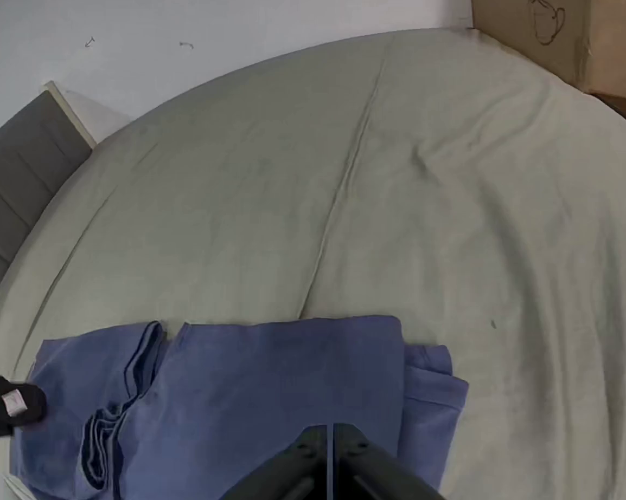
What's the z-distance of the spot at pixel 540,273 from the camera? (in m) Estimated at 0.19m.
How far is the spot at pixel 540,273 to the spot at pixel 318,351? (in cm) Close to 17cm.
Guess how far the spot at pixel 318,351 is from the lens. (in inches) Roughly 7in.
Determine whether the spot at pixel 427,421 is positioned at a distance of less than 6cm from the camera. no
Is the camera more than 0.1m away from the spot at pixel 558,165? yes
